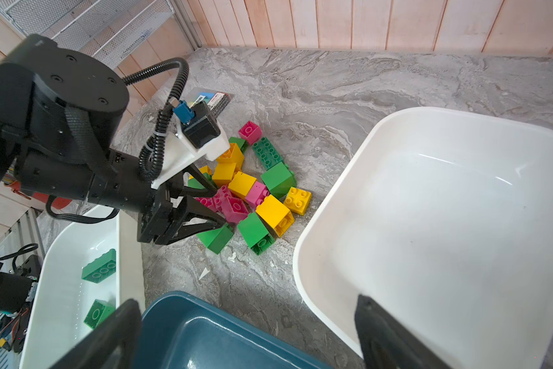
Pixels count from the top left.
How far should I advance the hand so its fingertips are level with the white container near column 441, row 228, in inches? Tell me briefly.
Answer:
Estimated 5.0 in.
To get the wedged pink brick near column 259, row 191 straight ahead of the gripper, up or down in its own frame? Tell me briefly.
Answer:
You'd move down.
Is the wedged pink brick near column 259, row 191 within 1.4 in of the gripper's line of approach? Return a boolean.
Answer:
false
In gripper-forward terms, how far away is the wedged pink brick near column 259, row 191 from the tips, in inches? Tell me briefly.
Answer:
8.7 in more.
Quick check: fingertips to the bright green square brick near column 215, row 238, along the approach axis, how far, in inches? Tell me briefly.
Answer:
7.3 in ahead.
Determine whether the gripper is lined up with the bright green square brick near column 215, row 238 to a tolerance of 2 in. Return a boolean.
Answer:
false
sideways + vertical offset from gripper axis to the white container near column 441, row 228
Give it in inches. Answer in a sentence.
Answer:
Move the gripper 8.4 in to the right and 2.4 in down.
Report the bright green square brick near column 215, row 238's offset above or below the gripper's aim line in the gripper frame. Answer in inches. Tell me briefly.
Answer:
Go 4.7 in down.
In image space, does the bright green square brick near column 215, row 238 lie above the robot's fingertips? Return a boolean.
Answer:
True.
